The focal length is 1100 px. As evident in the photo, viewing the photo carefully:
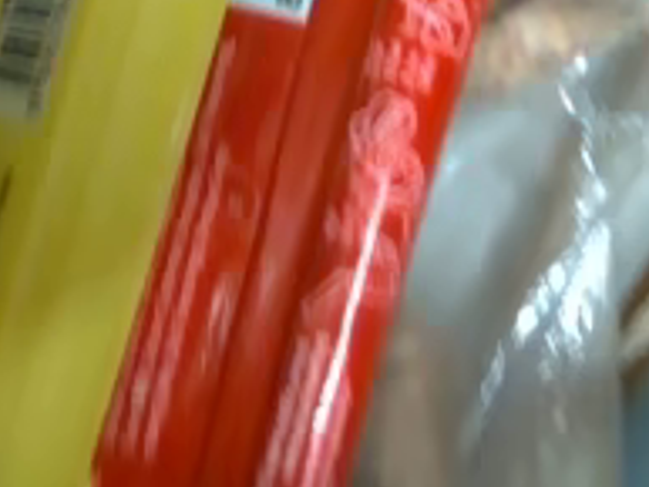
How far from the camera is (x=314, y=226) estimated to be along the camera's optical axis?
0.099 m

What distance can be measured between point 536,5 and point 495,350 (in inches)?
1.41

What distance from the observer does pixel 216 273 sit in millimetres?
98

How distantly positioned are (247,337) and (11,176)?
0.025m

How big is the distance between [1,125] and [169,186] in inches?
0.61

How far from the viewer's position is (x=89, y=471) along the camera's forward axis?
9.9cm

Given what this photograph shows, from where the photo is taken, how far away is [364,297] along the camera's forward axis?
0.327ft

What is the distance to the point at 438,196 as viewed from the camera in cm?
10.9

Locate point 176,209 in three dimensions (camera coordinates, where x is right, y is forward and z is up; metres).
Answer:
(-0.013, 0.098, 0.003)

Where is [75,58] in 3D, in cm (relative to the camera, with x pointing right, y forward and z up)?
(-2.1, 8.9, 1.5)

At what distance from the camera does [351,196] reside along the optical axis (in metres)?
0.098

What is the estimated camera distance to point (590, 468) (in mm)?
123

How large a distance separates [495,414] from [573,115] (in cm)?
3.2

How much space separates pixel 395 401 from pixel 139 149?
3.8 cm

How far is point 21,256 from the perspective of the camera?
9.0 centimetres

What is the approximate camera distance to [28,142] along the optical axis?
91mm

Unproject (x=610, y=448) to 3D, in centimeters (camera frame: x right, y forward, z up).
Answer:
(3.1, 12.4, -2.2)
